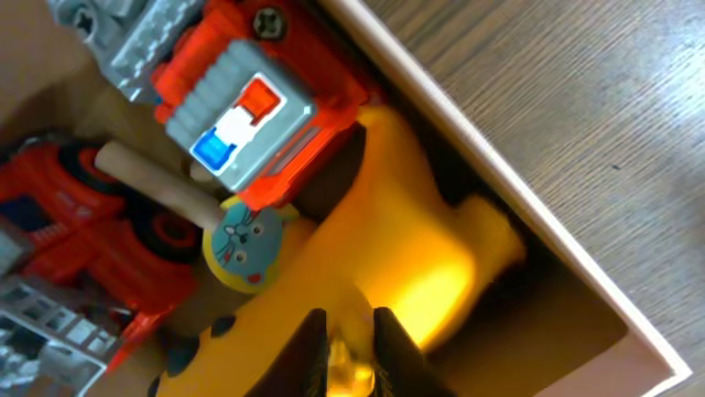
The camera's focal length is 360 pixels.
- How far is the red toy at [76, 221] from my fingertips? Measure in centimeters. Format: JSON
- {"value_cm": 12.0}
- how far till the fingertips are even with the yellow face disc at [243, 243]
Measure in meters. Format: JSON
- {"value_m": 0.074}
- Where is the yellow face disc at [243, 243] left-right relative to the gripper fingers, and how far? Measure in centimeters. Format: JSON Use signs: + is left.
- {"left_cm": 5.2}
